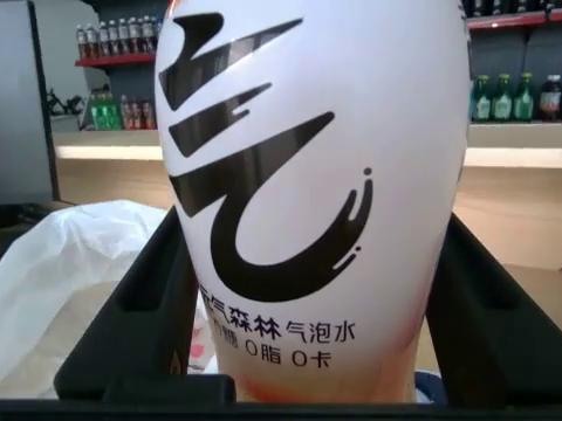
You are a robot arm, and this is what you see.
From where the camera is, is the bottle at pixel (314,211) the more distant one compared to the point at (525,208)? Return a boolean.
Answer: False
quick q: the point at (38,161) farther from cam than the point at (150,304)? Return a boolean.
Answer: True
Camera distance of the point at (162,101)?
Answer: 74 millimetres.
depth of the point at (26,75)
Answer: 545 millimetres, roughly.
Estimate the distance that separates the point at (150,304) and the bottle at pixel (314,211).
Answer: Looks like 45 millimetres.
